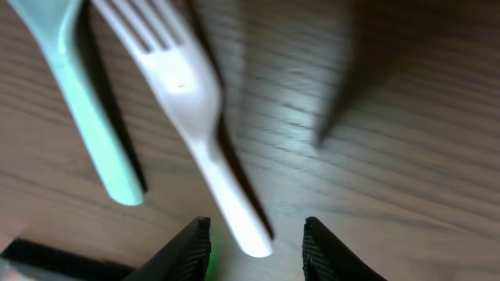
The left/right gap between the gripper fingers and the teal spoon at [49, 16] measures 6 centimetres to the left.
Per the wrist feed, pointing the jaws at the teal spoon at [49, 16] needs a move up.
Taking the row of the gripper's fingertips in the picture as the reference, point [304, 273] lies below it.
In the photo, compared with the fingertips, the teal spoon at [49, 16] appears higher.
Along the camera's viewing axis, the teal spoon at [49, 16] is 8 centimetres out.
